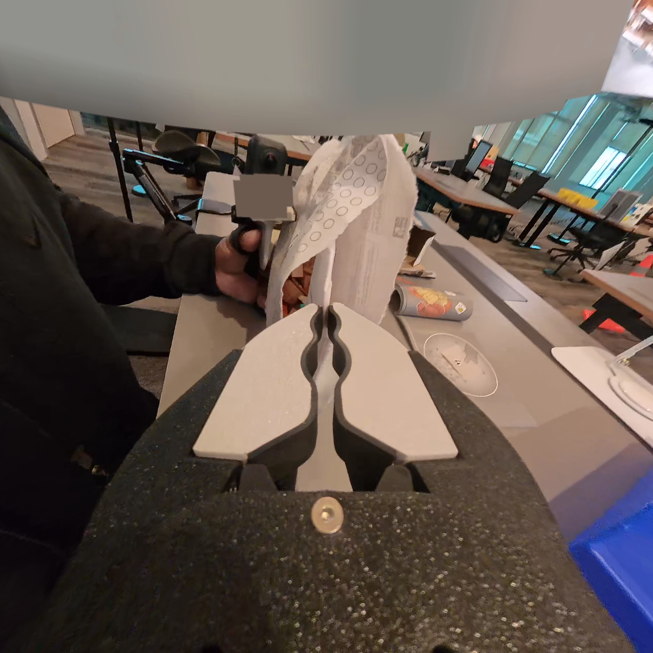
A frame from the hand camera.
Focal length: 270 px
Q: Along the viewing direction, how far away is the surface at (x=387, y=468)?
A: 61 millimeters.
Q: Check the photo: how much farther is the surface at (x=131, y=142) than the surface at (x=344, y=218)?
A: By about 3151 millimeters.
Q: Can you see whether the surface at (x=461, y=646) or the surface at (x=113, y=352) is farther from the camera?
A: I'd go with the surface at (x=113, y=352).
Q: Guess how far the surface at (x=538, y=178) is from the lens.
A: About 2663 millimeters.
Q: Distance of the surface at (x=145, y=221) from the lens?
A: Close to 2107 millimeters.
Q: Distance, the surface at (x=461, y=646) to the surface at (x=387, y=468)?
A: roughly 27 millimeters
